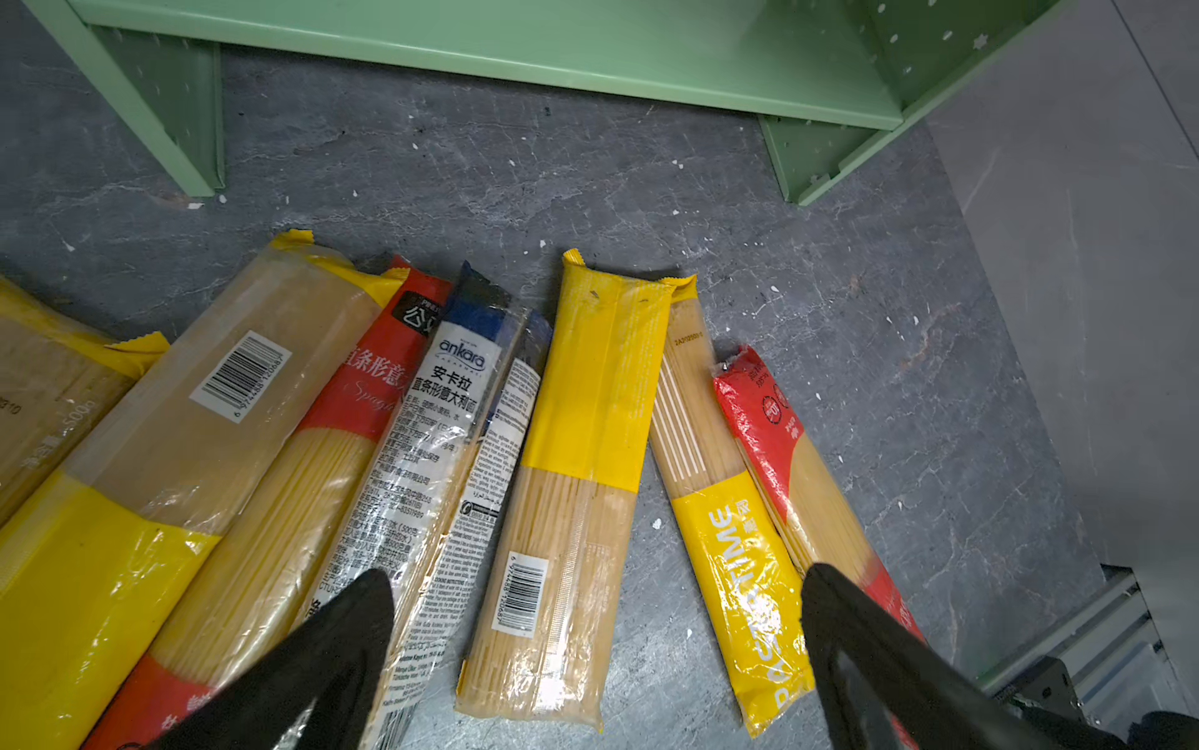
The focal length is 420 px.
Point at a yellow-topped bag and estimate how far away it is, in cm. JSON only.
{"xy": [534, 670], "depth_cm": 23.4}
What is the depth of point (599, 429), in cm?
27.8
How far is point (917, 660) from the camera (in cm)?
6.3
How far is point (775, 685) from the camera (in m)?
0.284
